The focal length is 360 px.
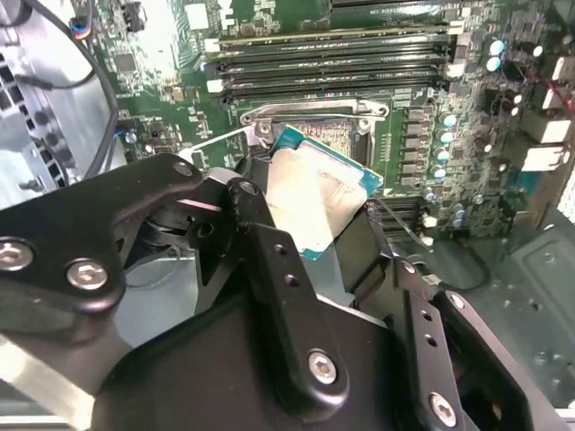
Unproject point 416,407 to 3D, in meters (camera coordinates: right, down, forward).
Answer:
(0.024, 0.035, 0.065)

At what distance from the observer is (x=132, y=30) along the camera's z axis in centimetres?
22.0

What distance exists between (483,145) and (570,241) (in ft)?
0.269

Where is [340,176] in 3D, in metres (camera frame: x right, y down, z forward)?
(0.021, -0.015, 0.139)

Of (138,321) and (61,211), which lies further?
(138,321)

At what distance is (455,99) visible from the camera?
0.785ft

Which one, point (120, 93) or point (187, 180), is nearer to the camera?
point (187, 180)

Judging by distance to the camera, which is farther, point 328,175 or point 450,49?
point 450,49

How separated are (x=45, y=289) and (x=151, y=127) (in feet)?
0.735

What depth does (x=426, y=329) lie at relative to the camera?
0.286ft

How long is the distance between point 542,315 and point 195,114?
26.3cm

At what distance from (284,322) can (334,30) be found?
0.203m

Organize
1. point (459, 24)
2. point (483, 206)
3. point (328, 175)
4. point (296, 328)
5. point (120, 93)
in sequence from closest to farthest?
point (296, 328)
point (328, 175)
point (459, 24)
point (120, 93)
point (483, 206)

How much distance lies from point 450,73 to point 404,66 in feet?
0.094

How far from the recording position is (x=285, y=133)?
131mm

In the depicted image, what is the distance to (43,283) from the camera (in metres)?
0.055

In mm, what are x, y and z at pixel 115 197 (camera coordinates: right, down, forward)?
(-38, -4, 79)

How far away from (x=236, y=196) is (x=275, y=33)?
0.512 feet

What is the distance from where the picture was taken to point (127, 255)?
3.54 inches

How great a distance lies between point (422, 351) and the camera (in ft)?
0.259

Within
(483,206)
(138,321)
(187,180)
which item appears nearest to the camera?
(187,180)

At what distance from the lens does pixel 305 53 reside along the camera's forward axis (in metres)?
0.223

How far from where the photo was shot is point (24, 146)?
18.7cm
